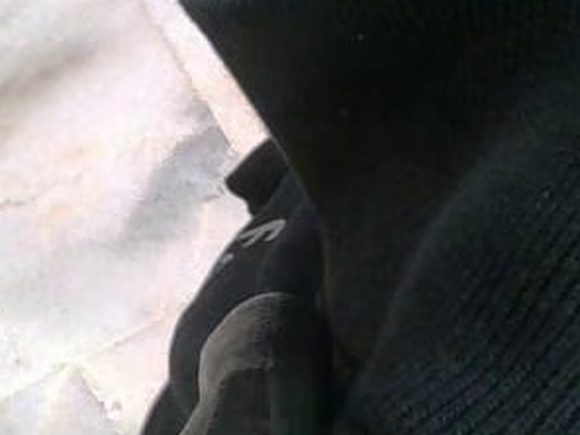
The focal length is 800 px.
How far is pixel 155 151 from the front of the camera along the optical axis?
0.926 meters

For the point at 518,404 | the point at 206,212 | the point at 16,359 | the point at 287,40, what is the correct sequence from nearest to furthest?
the point at 518,404 → the point at 287,40 → the point at 16,359 → the point at 206,212

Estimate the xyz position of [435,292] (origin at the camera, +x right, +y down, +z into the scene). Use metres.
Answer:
(0.012, 0.006, 0.063)

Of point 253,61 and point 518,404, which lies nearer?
point 518,404

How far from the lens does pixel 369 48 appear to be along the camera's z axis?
0.247ft

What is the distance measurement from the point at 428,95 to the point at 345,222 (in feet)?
0.055

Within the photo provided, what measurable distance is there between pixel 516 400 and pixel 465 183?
19 millimetres

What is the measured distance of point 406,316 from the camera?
2.55 inches

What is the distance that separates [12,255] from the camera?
2.717 ft

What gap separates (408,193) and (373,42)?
0.015 meters

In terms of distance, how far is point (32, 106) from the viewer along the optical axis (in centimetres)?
91.6

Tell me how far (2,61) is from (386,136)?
935 mm

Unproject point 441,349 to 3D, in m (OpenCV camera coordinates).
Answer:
(0.012, 0.010, 0.061)

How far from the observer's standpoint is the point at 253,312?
80 millimetres

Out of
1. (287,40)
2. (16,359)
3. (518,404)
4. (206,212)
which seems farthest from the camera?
(206,212)

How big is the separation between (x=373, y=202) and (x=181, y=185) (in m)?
0.846

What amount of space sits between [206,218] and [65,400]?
252 mm

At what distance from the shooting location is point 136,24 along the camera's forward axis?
1003 mm

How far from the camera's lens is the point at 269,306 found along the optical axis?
0.081 meters

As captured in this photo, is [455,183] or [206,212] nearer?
[455,183]

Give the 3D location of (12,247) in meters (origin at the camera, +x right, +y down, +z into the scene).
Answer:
(-0.285, 0.033, 0.833)

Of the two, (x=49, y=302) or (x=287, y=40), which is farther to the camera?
(x=49, y=302)

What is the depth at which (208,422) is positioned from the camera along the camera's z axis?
2.54 inches
